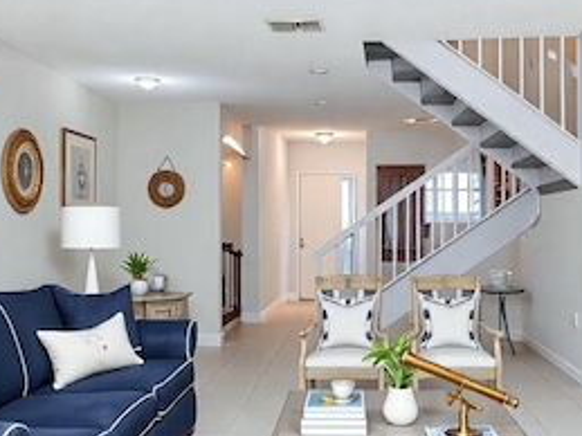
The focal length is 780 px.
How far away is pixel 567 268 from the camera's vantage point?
5934 millimetres

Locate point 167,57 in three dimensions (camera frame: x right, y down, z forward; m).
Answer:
(-0.93, -1.22, 6.08)

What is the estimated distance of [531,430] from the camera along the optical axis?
434 centimetres

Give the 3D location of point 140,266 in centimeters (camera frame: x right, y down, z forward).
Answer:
(-134, 44, 716)

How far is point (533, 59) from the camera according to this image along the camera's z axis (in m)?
7.80

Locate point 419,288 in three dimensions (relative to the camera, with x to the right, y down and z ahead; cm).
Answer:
(91, 50, 538)

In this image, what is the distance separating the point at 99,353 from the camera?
4.17 meters

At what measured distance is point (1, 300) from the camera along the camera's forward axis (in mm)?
4257

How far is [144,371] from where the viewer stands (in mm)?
4104

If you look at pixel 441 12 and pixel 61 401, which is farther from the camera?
pixel 441 12

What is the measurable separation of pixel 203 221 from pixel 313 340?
1.64 metres

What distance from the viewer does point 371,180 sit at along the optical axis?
10.8 metres

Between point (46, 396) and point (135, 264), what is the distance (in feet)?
11.4

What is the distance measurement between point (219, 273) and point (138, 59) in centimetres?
260

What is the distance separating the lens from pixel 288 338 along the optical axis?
8.49 meters

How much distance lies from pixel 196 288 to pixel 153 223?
0.79m

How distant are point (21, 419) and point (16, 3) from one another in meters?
2.50

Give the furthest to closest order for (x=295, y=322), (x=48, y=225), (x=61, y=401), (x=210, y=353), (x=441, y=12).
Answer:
(x=295, y=322) > (x=210, y=353) > (x=48, y=225) > (x=441, y=12) > (x=61, y=401)

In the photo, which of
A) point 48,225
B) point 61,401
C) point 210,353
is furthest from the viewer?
point 210,353

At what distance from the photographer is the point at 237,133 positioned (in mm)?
9519

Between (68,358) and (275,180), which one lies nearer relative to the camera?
(68,358)

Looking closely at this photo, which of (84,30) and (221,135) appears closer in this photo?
(84,30)

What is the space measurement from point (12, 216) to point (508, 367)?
4.02 metres
